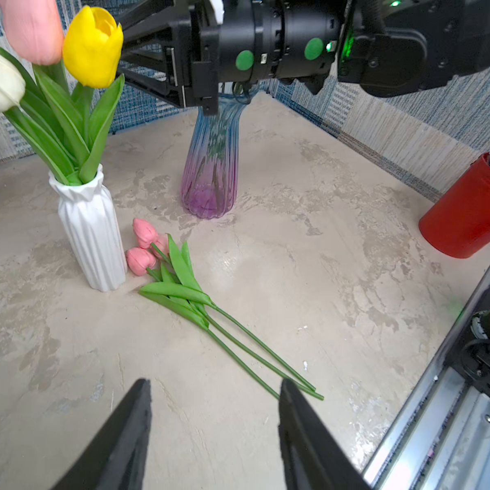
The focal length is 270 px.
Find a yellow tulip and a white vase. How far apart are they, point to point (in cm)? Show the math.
Yellow tulip: pixel (95, 36), depth: about 16.4 cm
White vase: pixel (87, 211), depth: about 29.0 cm
Gap in the image plane: about 10.8 cm
Depth gap = 29.0 - 16.4 = 12.6 cm
Distance = sqrt(gap in the image plane^2 + depth gap^2) = sqrt(10.8^2 + 12.6^2) = 16.6 cm
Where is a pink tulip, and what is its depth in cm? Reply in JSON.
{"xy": [32, 21], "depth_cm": 16.3}
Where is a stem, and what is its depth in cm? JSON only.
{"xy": [214, 307], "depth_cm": 38.4}
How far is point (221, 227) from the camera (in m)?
0.505
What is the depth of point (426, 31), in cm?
19.9
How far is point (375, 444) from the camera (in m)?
0.325
